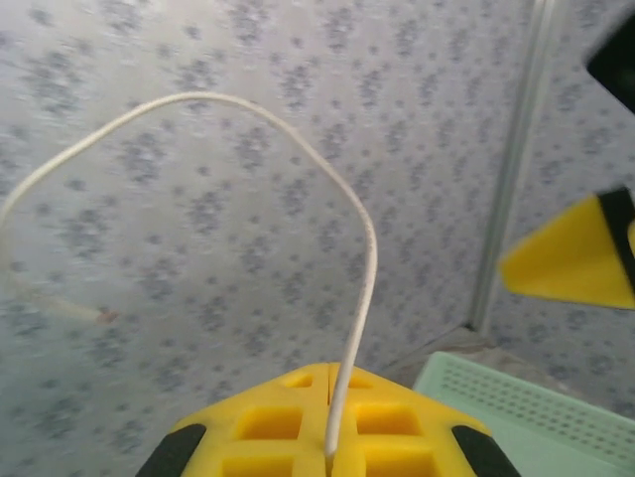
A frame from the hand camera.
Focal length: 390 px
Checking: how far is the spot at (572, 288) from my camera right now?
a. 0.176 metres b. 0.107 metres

a.

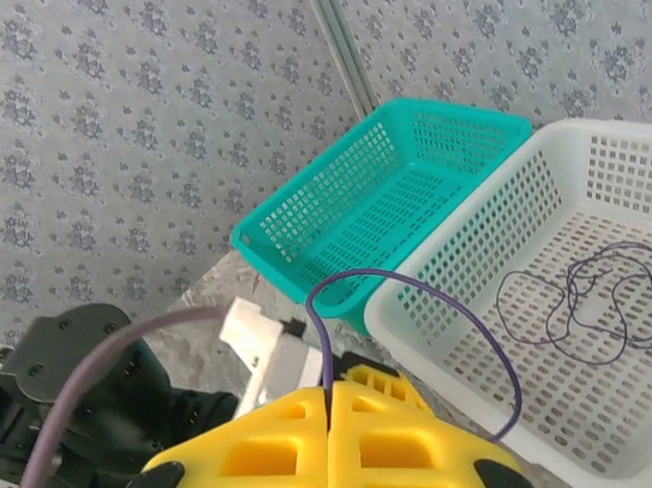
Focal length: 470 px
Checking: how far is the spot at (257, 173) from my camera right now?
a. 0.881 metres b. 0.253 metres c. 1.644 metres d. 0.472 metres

a.

